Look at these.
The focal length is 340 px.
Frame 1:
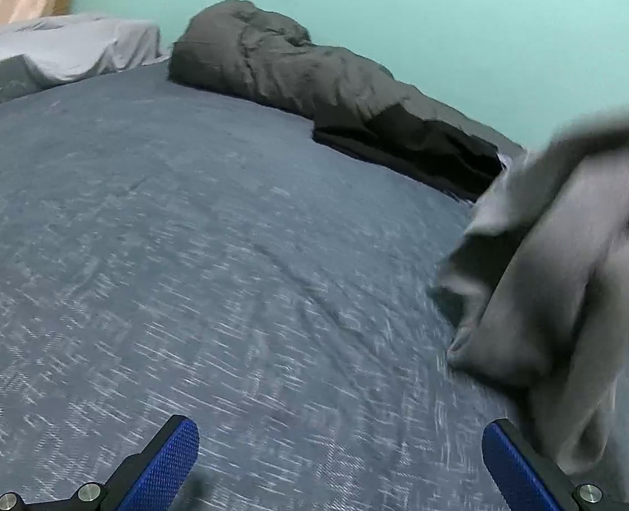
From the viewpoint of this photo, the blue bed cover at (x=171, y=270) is 24 cm away.
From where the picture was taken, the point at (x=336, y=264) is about 31 cm away.
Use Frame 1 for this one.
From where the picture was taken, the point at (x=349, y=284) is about 29 cm away.
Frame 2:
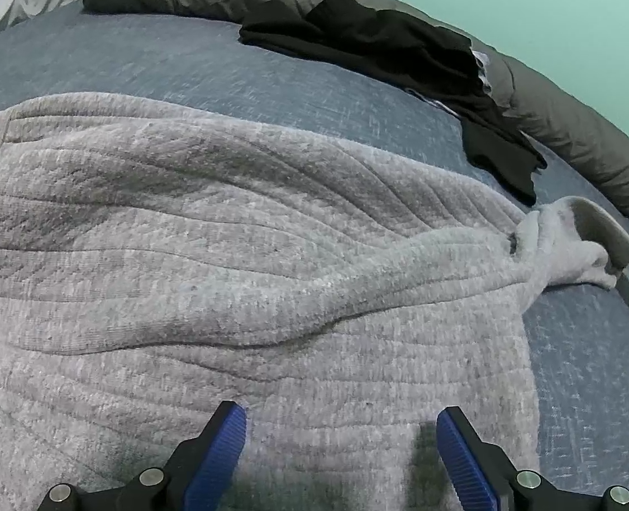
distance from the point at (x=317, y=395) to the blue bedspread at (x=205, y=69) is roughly 36 cm
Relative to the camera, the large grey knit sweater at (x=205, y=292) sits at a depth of 12 cm.
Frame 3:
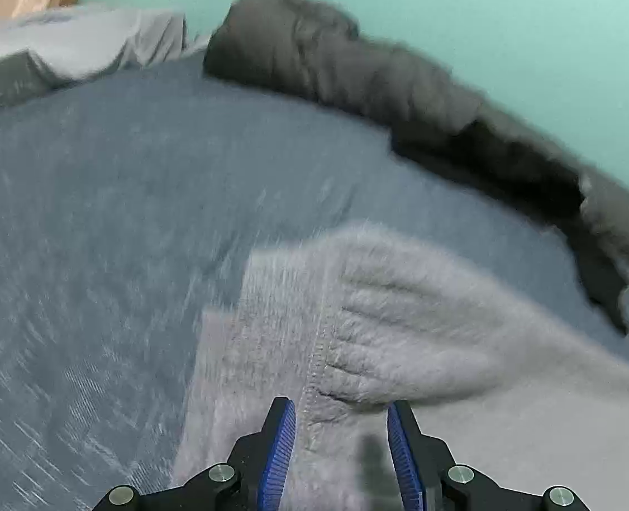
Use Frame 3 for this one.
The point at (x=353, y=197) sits 37 cm from the camera.
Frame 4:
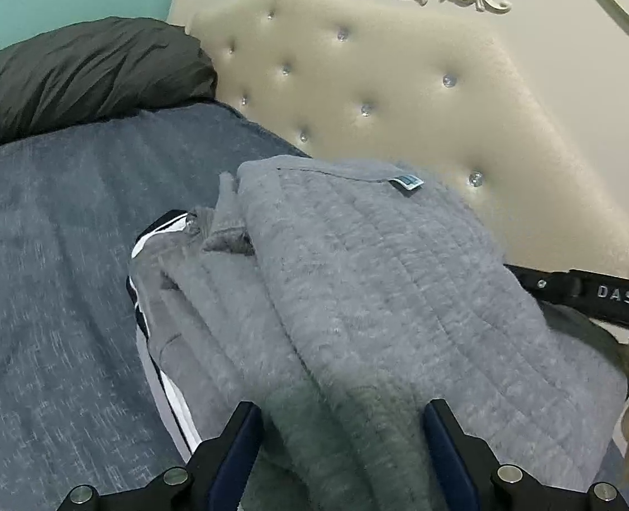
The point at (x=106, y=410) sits 22 cm from the camera.
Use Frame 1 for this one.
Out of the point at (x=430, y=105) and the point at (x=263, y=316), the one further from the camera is the point at (x=430, y=105).
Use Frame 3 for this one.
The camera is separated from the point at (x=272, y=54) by 59 cm.
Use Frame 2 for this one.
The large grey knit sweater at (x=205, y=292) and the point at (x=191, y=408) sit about 4 cm from each other.
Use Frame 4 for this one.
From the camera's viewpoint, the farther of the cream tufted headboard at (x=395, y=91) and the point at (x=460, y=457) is the cream tufted headboard at (x=395, y=91).
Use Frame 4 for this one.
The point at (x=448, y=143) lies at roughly 40 cm from the camera.
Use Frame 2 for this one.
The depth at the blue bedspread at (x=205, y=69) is 33 cm.
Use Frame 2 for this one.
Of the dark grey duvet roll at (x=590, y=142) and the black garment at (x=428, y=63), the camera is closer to the black garment.
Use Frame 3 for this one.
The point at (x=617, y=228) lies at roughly 62 cm from the camera.
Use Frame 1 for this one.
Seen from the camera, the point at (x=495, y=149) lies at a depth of 61 cm.
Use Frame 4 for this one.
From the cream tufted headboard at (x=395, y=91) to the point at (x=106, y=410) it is 50 cm.
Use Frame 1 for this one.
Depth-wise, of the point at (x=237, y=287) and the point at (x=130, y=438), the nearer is the point at (x=130, y=438).
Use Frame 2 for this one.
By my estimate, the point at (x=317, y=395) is 12 cm from the camera.
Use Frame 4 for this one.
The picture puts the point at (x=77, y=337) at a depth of 26 cm.
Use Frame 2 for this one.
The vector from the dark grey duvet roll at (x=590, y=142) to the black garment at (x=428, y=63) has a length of 52 cm.
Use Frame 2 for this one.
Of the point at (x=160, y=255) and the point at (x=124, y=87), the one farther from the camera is the point at (x=124, y=87).
